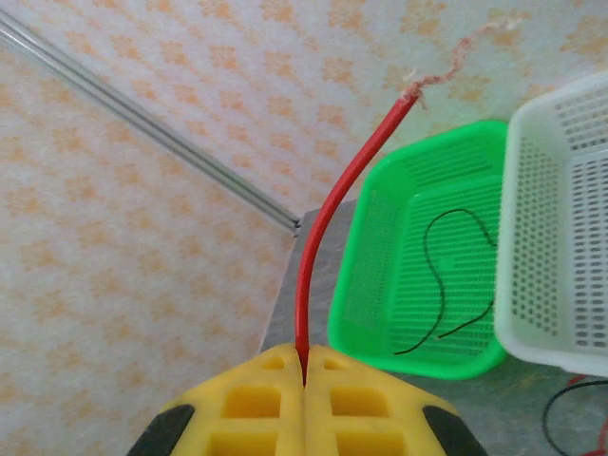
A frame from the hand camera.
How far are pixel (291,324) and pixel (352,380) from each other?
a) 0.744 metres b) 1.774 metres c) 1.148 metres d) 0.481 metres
a

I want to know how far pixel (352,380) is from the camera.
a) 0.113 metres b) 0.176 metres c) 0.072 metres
c

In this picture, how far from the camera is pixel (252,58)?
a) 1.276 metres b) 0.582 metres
b

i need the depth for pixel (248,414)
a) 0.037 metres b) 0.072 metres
b

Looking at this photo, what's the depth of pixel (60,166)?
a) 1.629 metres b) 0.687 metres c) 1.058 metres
b

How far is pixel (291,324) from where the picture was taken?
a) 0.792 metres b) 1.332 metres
a

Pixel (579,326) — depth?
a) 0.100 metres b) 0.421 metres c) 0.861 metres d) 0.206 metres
b

